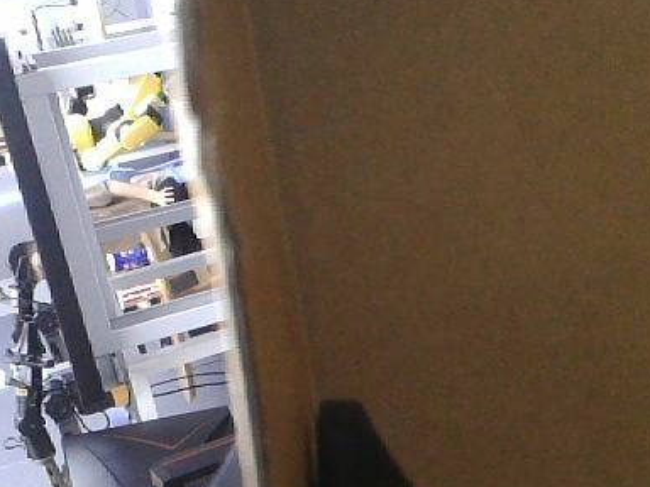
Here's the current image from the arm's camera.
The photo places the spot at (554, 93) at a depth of 0.150 m.
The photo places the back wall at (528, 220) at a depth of 0.152 m.
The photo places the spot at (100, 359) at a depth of 1.887 m.
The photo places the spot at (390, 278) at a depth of 0.149 m.
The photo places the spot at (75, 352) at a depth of 1.823 m.
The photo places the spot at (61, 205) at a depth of 1.741 m.
